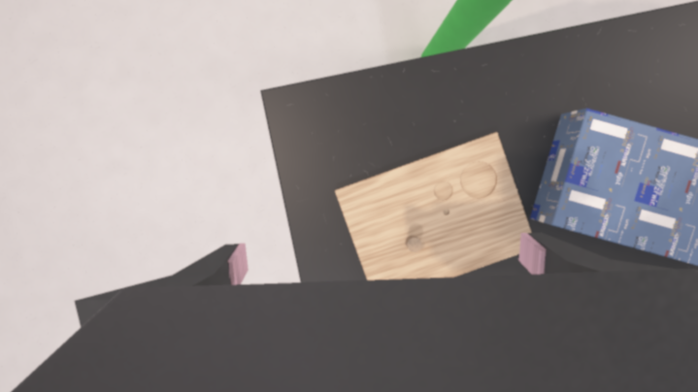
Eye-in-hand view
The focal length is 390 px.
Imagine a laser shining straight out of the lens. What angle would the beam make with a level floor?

85°.

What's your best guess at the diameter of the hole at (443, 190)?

0.02 metres.

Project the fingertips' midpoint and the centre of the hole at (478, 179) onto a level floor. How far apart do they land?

0.12 metres.

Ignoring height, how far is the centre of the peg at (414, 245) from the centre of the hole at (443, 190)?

0.06 metres.

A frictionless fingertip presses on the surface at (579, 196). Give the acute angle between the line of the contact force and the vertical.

0°.

